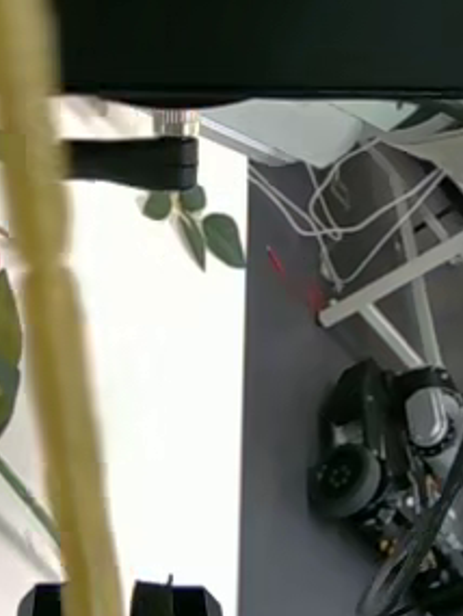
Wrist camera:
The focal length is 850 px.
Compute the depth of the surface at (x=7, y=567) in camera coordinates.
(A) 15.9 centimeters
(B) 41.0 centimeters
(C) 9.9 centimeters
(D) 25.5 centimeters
B
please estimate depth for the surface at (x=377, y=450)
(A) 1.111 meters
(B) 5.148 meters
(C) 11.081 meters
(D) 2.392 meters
D
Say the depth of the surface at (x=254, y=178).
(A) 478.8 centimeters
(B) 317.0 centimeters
B
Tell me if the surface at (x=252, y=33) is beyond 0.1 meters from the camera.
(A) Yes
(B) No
B
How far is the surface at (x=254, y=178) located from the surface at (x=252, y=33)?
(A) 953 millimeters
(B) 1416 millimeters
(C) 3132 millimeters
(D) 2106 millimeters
C
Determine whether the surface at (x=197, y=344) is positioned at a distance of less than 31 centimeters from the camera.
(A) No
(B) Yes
A
